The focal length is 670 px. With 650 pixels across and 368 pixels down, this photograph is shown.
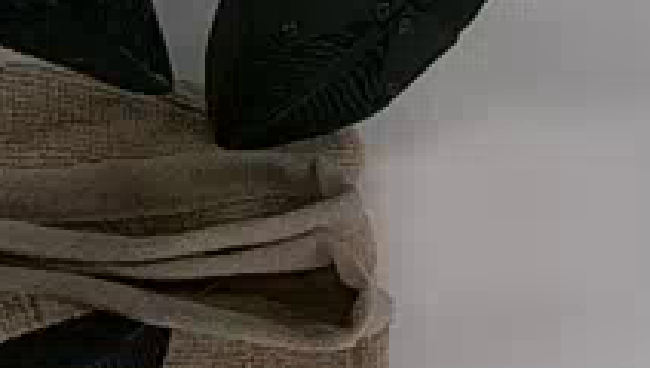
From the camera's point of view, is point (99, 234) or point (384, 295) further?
point (384, 295)

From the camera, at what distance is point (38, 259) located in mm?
206

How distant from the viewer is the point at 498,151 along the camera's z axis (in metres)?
0.272

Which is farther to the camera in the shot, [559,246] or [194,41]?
[559,246]

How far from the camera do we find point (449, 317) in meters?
0.269

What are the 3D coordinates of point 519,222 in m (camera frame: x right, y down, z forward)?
(0.084, 0.016, 0.278)

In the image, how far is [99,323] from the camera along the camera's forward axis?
0.604ft

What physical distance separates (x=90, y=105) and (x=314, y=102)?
7.3 cm

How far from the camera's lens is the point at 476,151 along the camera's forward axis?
26.8 centimetres

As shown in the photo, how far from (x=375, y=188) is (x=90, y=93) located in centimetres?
10.3

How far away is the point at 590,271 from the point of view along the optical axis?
0.961 feet

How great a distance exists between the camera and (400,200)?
25.8 centimetres

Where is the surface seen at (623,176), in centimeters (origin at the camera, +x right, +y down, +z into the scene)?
(13.9, -0.4, 29.6)

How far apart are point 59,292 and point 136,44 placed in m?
0.079

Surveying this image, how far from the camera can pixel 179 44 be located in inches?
8.95

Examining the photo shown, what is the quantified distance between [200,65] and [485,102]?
4.47 inches

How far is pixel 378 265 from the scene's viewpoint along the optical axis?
257mm

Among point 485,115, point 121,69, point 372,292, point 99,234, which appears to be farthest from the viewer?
point 485,115

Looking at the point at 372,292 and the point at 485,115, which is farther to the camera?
the point at 485,115

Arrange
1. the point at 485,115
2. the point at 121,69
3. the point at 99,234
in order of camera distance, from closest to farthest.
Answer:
the point at 121,69 < the point at 99,234 < the point at 485,115

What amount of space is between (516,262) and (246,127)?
0.135m

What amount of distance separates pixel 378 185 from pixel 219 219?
64 mm

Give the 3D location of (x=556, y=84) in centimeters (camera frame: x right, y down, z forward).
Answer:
(10.1, -4.3, 27.9)
